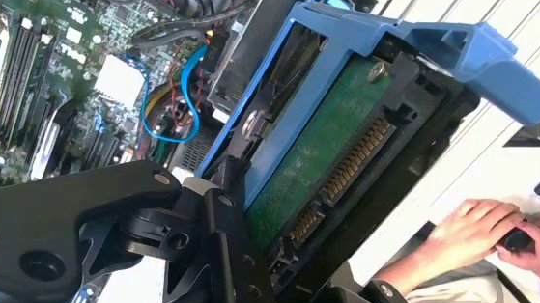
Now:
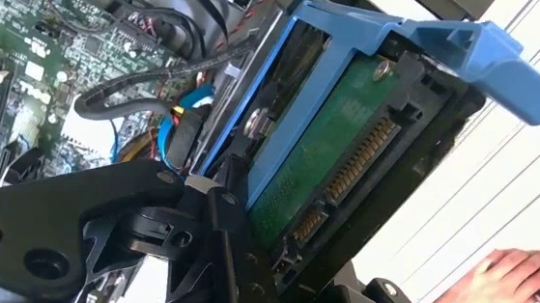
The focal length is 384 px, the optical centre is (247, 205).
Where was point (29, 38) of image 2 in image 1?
[71, 7]
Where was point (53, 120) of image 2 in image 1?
[87, 77]
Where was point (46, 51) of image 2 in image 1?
[84, 18]
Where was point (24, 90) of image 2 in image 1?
[64, 51]
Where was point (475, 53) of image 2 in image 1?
moved
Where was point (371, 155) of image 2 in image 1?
moved
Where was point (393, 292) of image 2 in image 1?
on the gripper
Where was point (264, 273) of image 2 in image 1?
on the gripper
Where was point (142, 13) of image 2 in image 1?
out of view
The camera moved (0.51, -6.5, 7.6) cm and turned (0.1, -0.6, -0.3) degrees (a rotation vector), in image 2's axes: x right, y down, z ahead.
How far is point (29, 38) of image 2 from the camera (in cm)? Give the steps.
In image 1: (71, 7)
Lens distortion: small
Corrected for the turn = (71, 7) rotated by (-0.1, 0.6, 0.3) degrees = (77, 8)
Shift in x = 77 - 29 = 48 px
Pixels from centre = 77 - 247 = -170 px
Depth = (focal length * move right - pixels from centre * move ahead) / shift = (384 * 0.51 - (-170) * 7.6) / 48 = (195.84 - (-1292)) / 48 = 1487.84 / 48 = 31.0 cm
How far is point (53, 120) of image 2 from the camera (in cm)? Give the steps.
In image 1: (87, 77)
Lens distortion: small
Corrected for the turn = (87, 77) rotated by (-0.1, 0.6, 0.3) degrees = (92, 77)
Shift in y = 77 - 120 = -43 px
Pixels from centre = 77 - 205 = -128 px
Depth = (focal length * move down - pixels from centre * move ahead) / shift = (384 * (-6.5) - (-128) * 7.6) / (-43) = (-2496 - (-972.8)) / (-43) = -1523.2 / (-43) = 35.4 cm
